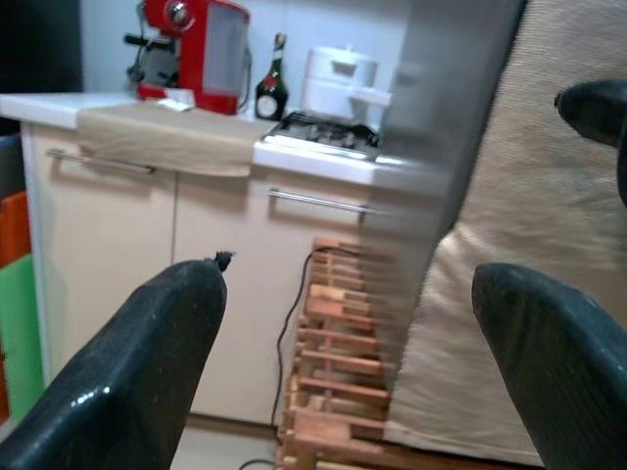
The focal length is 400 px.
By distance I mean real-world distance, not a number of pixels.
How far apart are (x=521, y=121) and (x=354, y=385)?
311 millimetres

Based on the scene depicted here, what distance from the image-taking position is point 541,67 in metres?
0.246

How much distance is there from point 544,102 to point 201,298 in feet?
0.846

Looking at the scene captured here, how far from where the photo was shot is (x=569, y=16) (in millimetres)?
233

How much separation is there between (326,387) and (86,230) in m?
0.661

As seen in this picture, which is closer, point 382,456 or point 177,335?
point 177,335

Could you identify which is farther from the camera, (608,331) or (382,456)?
(382,456)

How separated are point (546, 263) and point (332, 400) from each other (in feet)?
0.819

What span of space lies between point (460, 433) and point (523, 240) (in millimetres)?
190

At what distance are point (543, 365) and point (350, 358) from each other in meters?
0.417

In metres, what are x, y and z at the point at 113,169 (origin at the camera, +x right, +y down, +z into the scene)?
(-0.398, -0.127, 0.782)

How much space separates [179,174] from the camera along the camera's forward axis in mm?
781

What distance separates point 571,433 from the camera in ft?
0.217

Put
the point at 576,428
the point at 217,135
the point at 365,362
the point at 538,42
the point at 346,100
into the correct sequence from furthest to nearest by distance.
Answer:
the point at 346,100 → the point at 217,135 → the point at 365,362 → the point at 538,42 → the point at 576,428

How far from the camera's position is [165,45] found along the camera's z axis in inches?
41.07

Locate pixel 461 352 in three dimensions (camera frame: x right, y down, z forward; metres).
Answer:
(0.122, 0.098, 0.330)

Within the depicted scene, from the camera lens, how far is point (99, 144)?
0.743 m

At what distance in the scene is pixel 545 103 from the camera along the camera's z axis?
252 mm

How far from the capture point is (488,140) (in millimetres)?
274

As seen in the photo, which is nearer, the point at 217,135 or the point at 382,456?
the point at 382,456

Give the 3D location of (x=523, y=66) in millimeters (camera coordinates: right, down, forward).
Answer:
(132, -107, 250)

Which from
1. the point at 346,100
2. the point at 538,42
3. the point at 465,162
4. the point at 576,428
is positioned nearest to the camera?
the point at 576,428

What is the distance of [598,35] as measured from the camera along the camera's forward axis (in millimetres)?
234
